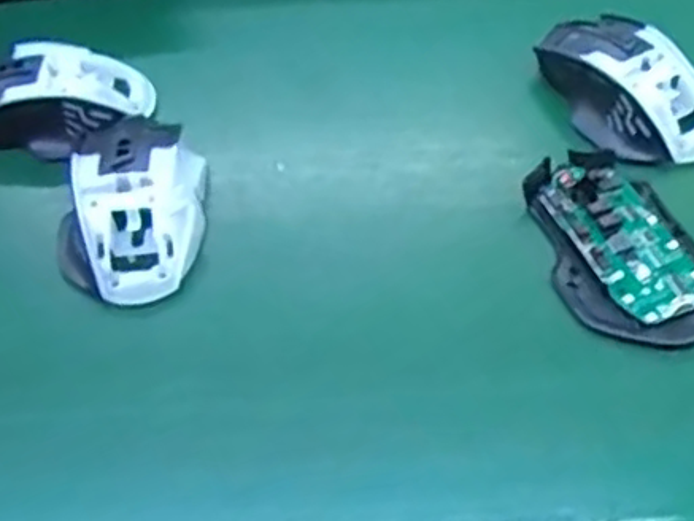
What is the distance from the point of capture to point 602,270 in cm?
43.6

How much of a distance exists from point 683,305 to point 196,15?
35.8 cm

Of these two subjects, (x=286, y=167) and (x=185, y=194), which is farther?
(x=286, y=167)

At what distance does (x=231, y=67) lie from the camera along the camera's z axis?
559 mm

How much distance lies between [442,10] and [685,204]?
0.653 feet

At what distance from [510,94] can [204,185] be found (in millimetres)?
189

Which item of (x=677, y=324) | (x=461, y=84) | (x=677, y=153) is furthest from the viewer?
(x=461, y=84)

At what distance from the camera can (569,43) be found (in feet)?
1.704

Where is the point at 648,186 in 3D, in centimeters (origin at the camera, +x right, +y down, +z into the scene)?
(15.8, -3.9, 47.3)

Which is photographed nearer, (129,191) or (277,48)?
(129,191)

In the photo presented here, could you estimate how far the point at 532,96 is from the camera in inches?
20.72

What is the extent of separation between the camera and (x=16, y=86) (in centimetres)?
49.7

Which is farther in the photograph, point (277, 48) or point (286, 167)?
point (277, 48)

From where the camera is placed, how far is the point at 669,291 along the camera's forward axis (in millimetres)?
428

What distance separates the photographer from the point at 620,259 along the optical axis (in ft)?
1.436

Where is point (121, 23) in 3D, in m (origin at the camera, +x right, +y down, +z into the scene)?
(-0.151, -0.159, 0.597)

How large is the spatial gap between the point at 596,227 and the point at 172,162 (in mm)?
215

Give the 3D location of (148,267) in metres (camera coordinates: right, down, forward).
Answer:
(-0.099, 0.004, 0.447)

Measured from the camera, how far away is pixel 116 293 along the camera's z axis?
17.38 inches

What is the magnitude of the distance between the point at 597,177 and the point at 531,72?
0.324 ft

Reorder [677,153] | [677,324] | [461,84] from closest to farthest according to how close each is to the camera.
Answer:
[677,324]
[677,153]
[461,84]

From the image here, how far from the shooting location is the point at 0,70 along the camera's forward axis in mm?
516

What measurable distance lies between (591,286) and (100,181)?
247 mm
